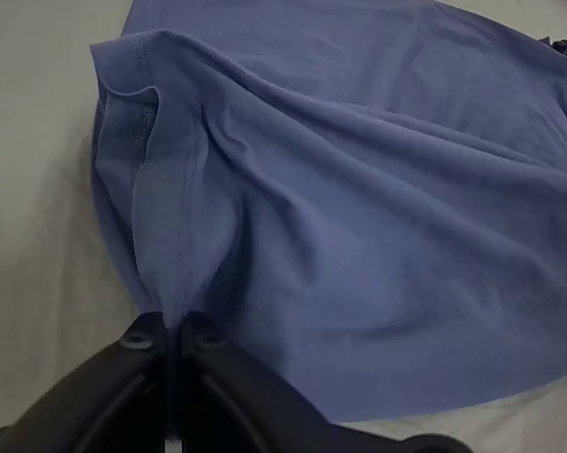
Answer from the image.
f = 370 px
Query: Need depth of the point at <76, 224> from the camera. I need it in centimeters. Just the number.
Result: 12.1
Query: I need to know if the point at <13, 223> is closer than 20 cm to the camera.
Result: Yes.
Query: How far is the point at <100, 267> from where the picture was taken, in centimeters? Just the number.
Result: 11.9
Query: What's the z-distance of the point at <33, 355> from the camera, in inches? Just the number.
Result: 3.9
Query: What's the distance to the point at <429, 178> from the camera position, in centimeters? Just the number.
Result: 18.9
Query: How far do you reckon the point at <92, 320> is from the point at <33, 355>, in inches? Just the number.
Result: 1.0
